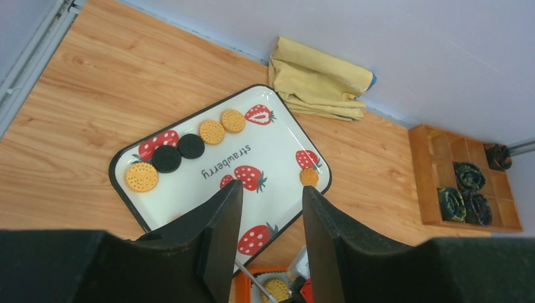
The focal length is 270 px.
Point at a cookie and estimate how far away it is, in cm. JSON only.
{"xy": [142, 173], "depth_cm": 42.6}
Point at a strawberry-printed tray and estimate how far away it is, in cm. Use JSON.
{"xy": [260, 156], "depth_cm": 53.6}
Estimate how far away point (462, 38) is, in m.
0.511
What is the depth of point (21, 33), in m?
0.420
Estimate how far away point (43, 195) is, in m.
0.372
